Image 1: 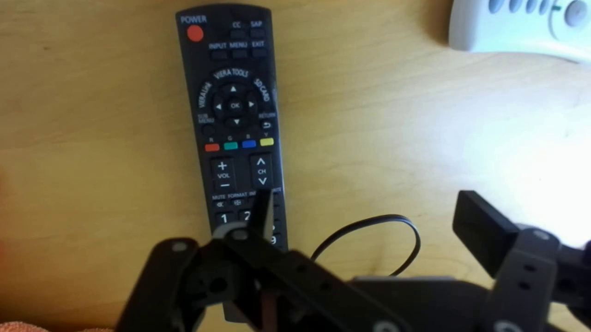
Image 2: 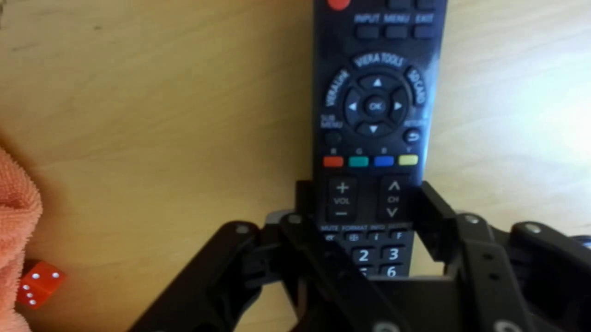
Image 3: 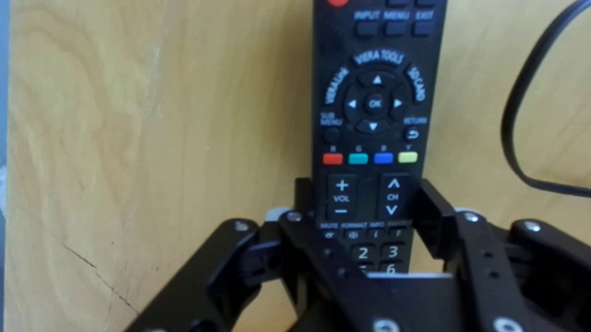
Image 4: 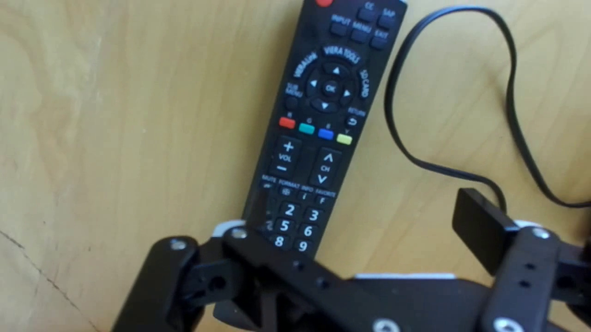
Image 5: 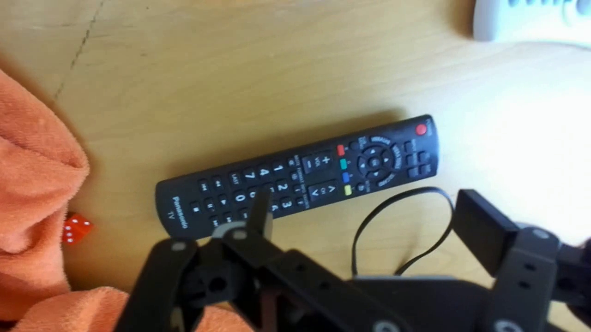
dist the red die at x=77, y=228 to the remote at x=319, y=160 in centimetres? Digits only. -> 18.5
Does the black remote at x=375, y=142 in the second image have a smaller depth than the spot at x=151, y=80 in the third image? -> Yes
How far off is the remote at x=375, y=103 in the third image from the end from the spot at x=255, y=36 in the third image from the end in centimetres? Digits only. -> 6.6
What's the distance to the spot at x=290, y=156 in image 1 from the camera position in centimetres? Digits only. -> 23.5
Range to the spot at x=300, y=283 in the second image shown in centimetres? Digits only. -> 10.3
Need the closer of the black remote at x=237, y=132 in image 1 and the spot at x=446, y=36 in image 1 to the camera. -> black remote at x=237, y=132 in image 1
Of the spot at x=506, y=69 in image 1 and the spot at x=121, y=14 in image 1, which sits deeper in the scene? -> spot at x=506, y=69 in image 1
